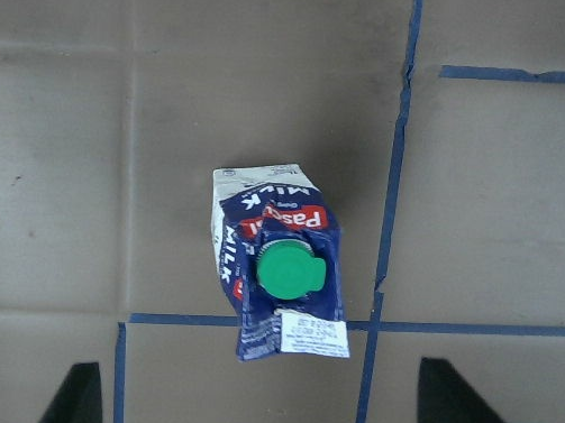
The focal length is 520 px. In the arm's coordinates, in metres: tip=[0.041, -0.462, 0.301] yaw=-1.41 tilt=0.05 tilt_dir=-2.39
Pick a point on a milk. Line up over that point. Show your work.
Milk: at (283, 264)
Spot straight below the gripper: (234, 255)
Gap right in the picture: about 0.026 m
Gap up in the picture: about -0.003 m
Picture right, in the arm's axes = (cos(yaw), sin(yaw)) = (cos(-1.41), sin(-1.41)) = (0.160, -0.987)
Picture up, in the arm's axes = (-sin(yaw), cos(yaw)) = (0.987, 0.160)
Move = gap right * picture right + gap up * picture up = 0.026 * (0.160, -0.987) + (-0.003) * (0.987, 0.160) = (0.001, -0.026) m
Target = tip + move = (0.041, -0.462) + (0.001, -0.026) = (0.042, -0.488) m
Length of the move = sqrt(0.001^2 + (-0.026)^2) = 0.026 m
Lined up to begin with (within 0.02 m)? 0.026 >= 0.02, so no
